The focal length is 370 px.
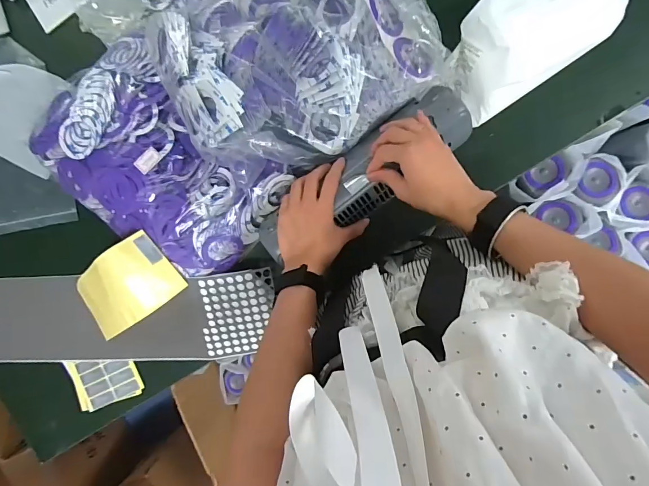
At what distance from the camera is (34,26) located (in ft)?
1.97

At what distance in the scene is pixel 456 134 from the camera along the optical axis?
478 millimetres

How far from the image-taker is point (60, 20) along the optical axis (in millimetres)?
596

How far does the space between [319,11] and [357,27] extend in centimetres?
6.2

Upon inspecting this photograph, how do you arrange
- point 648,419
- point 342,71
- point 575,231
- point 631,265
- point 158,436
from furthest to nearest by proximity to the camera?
point 158,436, point 575,231, point 342,71, point 631,265, point 648,419

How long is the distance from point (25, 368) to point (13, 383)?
29 millimetres

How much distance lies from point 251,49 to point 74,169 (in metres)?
0.31

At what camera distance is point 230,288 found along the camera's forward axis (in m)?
0.56

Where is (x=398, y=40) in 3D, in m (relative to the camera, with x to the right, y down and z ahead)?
(0.094, -0.256, 0.473)

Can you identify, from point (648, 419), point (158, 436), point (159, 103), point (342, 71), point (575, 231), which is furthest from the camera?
point (158, 436)

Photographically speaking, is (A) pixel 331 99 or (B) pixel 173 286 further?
(B) pixel 173 286

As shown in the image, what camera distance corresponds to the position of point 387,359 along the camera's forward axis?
0.28 m

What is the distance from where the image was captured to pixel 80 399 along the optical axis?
0.61 m

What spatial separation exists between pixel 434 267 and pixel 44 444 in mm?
758

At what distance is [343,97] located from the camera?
463 mm

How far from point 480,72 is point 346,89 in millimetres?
175

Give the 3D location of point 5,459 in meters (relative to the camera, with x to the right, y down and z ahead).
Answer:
(-0.790, 0.538, 0.927)

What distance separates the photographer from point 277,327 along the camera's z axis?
374 mm

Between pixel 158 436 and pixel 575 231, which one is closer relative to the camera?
pixel 575 231

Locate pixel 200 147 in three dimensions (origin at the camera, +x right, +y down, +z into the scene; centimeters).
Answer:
(-16.0, -12.4, 48.4)

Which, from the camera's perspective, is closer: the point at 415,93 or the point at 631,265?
the point at 631,265

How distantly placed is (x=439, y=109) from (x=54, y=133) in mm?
541

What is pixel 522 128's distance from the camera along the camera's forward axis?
52.6 centimetres
